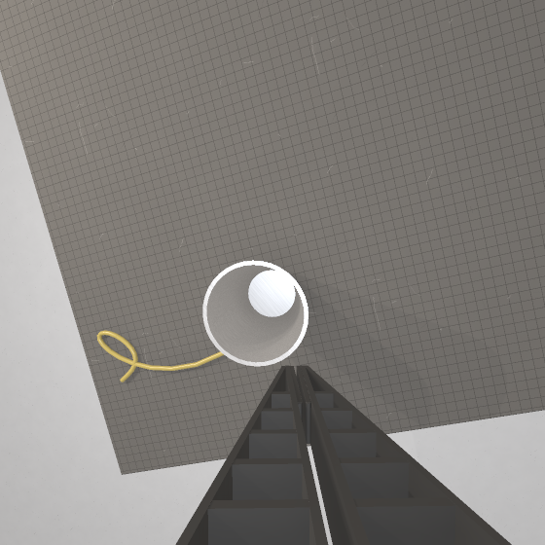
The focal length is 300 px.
1. How far from the camera would you say the spot at pixel x=29, y=298 is? (Unit: mm) No need to be exact.
1419
2. Is the cup at x=255, y=313 set back farther from the camera than the spot at pixel x=34, y=438?
No.
3. I want to know how far the spot at pixel x=493, y=516 is from the camera. (Unit: mm) No need to be exact.
1224
4. Which of these is closer to the viewer: the spot at pixel x=378, y=183 or the spot at pixel x=26, y=450?
spot at pixel x=378, y=183
5. What's the z-distance of the spot at pixel x=458, y=219 from the camera? (Unit: mm) No need to be exact.
275
6. I need to know: is the spot at pixel x=338, y=10 over 100 mm from the camera?
Yes.
7. Quick check: how far is the cup at x=255, y=313 from the spot at pixel x=458, y=219? (Unit: mm) No need to be exact.
208
8. Length of the straight line joining the spot at pixel x=26, y=450 and the spot at pixel x=34, y=438? (Unit: mm) No need to be exact.
83
